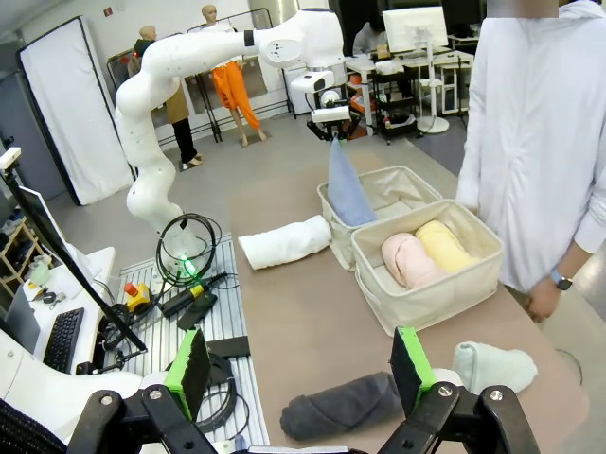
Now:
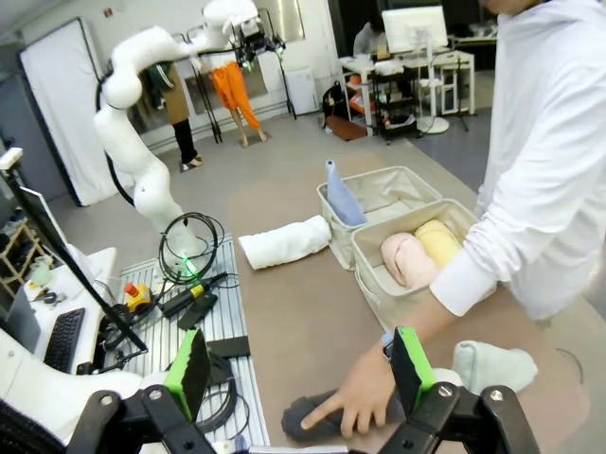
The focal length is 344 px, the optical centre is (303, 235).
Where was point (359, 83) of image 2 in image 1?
[359, 83]
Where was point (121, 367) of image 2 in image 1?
[121, 367]
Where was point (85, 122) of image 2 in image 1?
[85, 122]
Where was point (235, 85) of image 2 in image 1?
[235, 84]
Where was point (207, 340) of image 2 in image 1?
[207, 340]
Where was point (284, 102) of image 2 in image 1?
[284, 101]
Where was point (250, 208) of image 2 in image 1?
[250, 208]
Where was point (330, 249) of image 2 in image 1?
[331, 249]
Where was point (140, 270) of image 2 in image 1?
[139, 269]
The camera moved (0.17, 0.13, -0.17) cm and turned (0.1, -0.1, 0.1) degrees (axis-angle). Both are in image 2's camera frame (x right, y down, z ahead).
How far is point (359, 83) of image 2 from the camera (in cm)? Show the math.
In image 1: (359, 83)
Lens distortion: too large to triangulate
Depth: about 327.2 cm
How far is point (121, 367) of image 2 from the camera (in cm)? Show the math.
In image 1: (121, 367)
Lens distortion: too large to triangulate
Depth: about 83.7 cm
